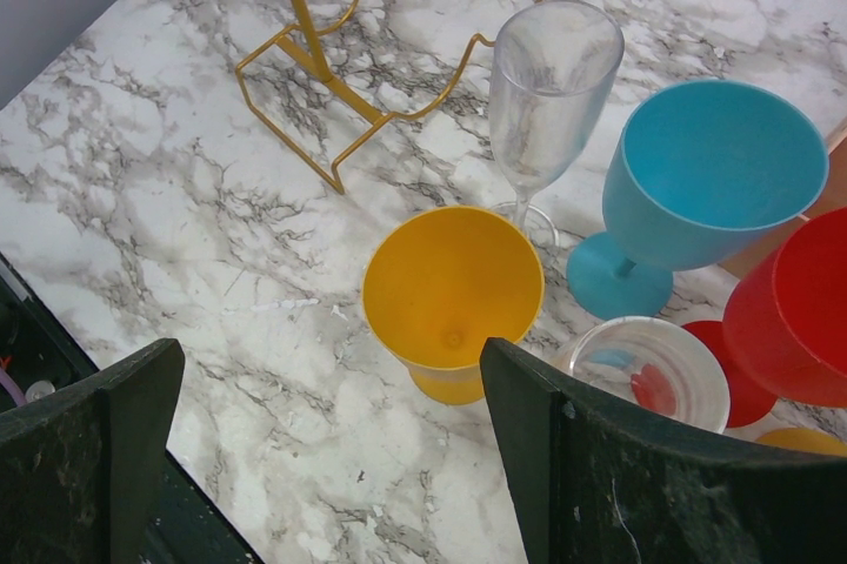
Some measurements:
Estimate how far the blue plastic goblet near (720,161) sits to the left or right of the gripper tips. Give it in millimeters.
right by 207

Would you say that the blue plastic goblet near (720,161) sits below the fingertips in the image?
no

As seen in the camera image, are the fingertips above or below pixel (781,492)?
above

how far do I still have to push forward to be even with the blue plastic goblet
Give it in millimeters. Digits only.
147

